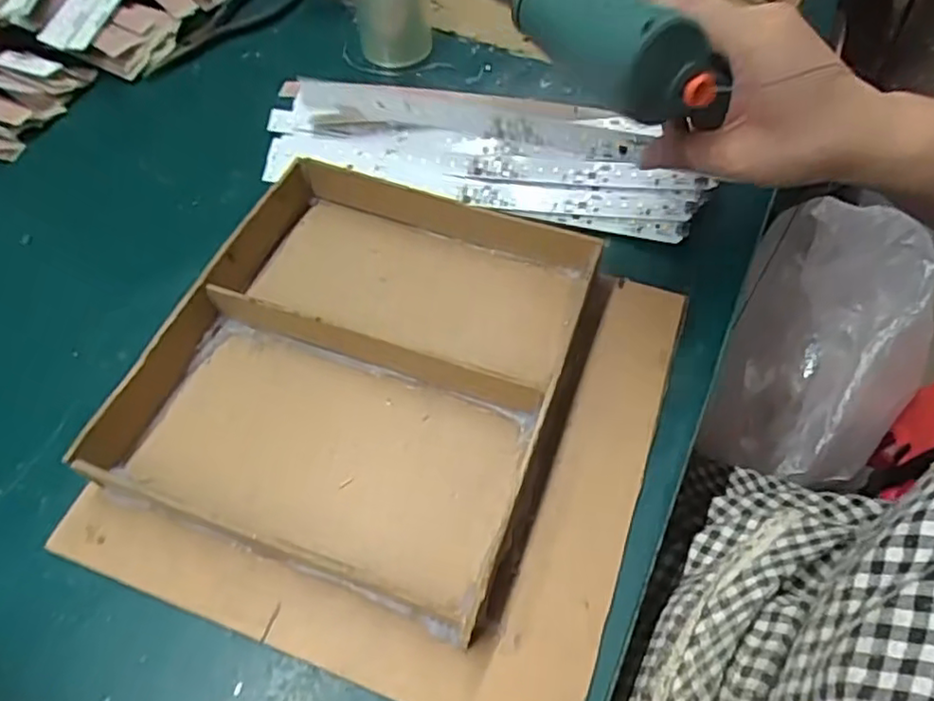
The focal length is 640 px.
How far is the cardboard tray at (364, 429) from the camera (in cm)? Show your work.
Edges: (149, 343), (533, 512)
Real span: about 22.7 cm
Span in pixels = sqrt((533 - 149)^2 + (512 - 343)^2) = 420 px
Depth = focal length * real span / span in pixels = 640 * 22.7 / 420 = 34.6 cm
